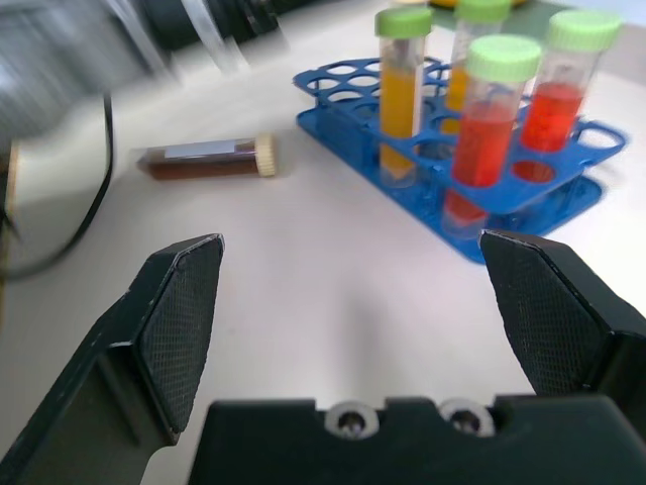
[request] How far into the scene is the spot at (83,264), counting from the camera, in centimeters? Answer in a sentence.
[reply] Along the camera's viewing axis, the spot at (83,264) is 25.8 cm out.
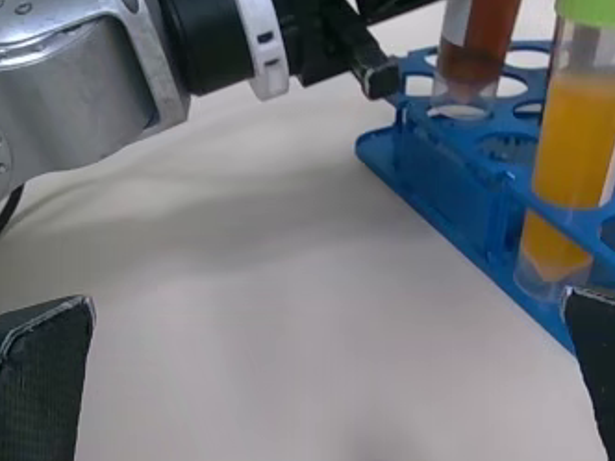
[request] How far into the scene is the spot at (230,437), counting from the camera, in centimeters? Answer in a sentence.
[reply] Along the camera's viewing axis, the spot at (230,437) is 22.6 cm out.
